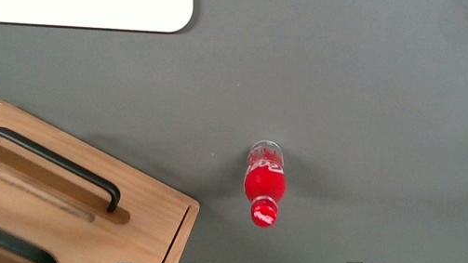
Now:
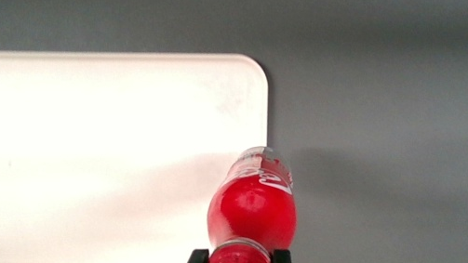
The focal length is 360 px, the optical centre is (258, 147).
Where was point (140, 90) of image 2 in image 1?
out of view
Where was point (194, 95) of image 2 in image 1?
out of view
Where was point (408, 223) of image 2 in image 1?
out of view
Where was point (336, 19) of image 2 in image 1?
out of view
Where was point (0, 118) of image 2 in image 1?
out of view
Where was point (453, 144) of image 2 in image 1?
out of view
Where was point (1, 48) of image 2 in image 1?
out of view
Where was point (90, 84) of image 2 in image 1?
out of view
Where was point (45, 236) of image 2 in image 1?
out of view
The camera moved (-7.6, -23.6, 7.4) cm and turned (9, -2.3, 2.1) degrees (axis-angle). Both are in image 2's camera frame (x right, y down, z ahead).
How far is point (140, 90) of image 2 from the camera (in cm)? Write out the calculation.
Match in image 1: out of view, so can't triangulate
Depth: about 40.0 cm
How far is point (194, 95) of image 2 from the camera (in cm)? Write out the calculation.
Match in image 1: out of view, so can't triangulate
Depth: about 39.9 cm
